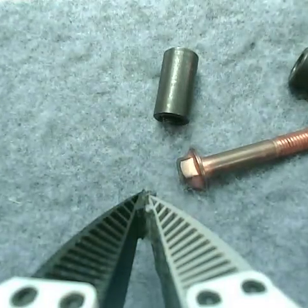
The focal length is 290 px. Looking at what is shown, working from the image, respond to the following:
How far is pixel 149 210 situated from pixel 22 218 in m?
0.07

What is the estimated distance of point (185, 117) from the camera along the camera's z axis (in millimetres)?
135

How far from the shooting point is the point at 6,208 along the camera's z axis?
0.15 m

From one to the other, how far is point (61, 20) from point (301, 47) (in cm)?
13.1

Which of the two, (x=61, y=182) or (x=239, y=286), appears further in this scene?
(x=61, y=182)

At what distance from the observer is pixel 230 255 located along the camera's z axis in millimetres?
89

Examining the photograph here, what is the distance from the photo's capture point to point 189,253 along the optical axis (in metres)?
0.09

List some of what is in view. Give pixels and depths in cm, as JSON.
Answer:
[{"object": "copper bolt", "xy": [253, 156], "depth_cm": 13.2}, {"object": "dark sleeve", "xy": [176, 84], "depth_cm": 13.6}]

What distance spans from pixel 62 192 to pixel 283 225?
107 mm

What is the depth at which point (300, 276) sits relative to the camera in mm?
129

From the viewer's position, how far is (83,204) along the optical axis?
14.3 centimetres

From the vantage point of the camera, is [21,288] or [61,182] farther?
[61,182]

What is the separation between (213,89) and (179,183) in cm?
5.2

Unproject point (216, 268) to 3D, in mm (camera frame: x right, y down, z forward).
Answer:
(18, 33, 84)

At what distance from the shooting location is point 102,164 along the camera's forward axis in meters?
0.15

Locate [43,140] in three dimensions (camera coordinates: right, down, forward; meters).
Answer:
(-0.057, -0.007, 0.151)

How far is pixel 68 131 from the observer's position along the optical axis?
0.15m
